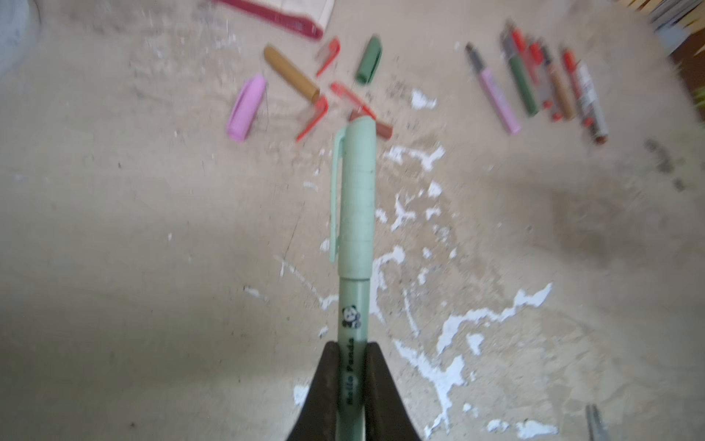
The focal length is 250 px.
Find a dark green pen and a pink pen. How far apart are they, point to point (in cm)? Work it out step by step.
Dark green pen: pixel (517, 66), depth ≈ 31.6 cm
Pink pen: pixel (495, 95), depth ≈ 28.9 cm
Difference in the image plane ≈ 6.4 cm
Depth difference = 31.6 - 28.9 = 2.7 cm
Total distance = sqrt(difference in the image plane^2 + depth difference^2) = sqrt(6.4^2 + 2.7^2) = 6.9 cm
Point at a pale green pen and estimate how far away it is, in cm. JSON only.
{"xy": [356, 138], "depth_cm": 9.0}
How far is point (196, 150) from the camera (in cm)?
19.1
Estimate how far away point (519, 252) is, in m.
0.243
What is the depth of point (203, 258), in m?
0.171
